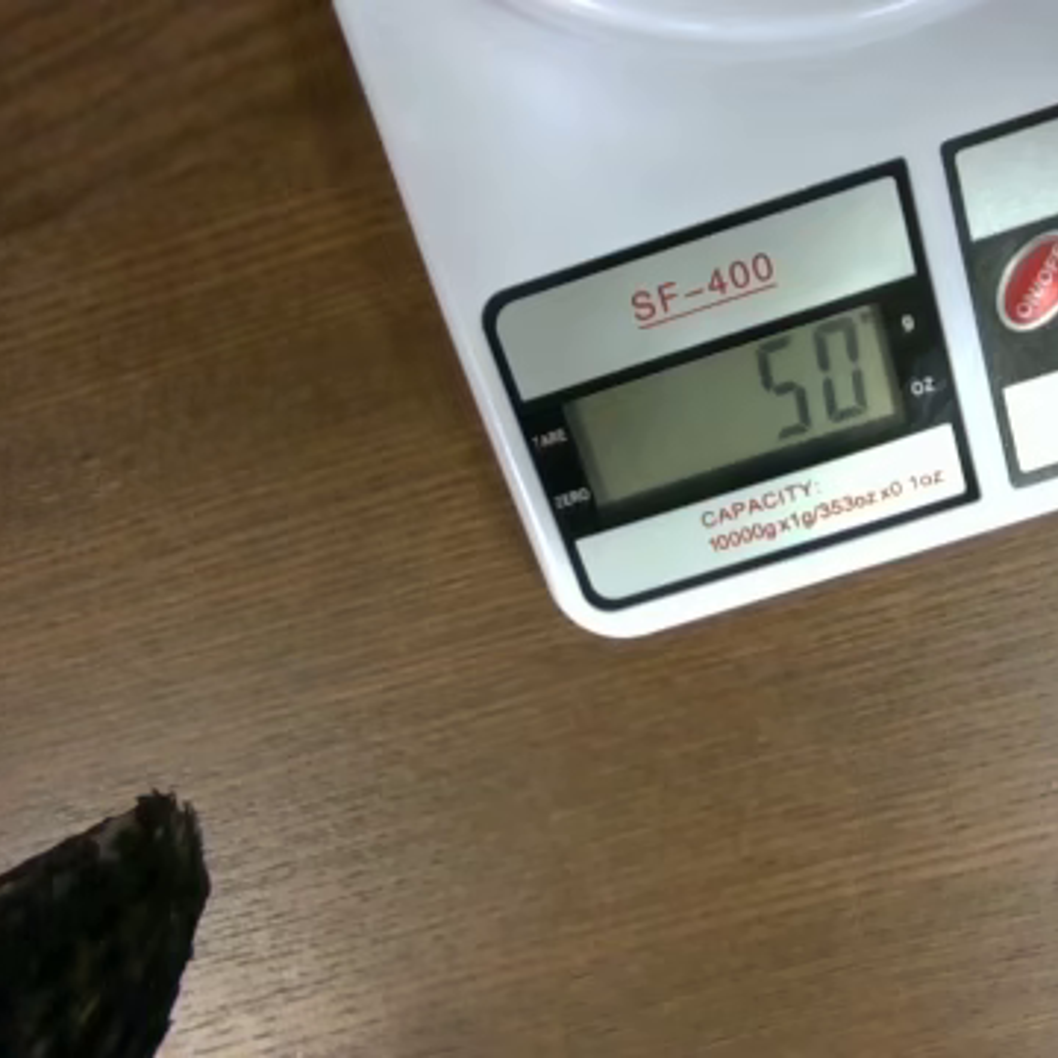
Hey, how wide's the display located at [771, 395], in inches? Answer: 0.7 inches
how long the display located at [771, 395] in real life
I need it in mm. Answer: 51 millimeters
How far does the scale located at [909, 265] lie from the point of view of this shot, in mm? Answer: 148 millimeters
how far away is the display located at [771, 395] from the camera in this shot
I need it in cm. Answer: 15.4 centimeters
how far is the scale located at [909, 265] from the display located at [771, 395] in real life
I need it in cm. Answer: 2.9 centimeters
